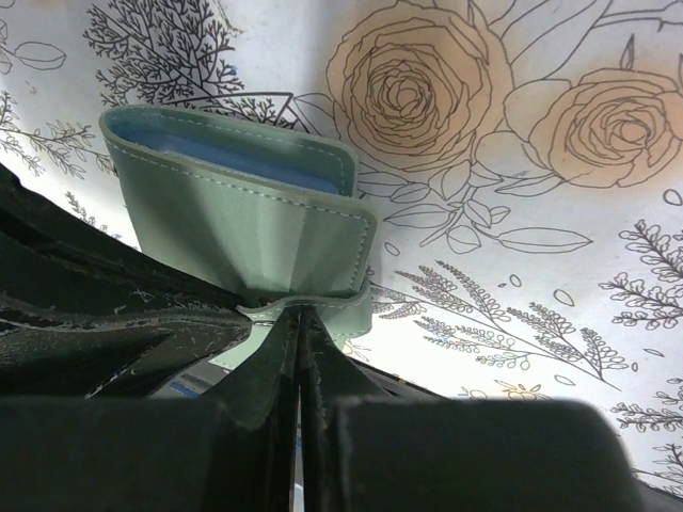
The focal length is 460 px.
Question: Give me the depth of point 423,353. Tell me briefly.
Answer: 16.6 cm from the camera.

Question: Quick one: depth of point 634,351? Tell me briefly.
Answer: It's about 13.4 cm away.

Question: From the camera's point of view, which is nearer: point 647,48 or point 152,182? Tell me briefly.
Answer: Point 647,48, I think.

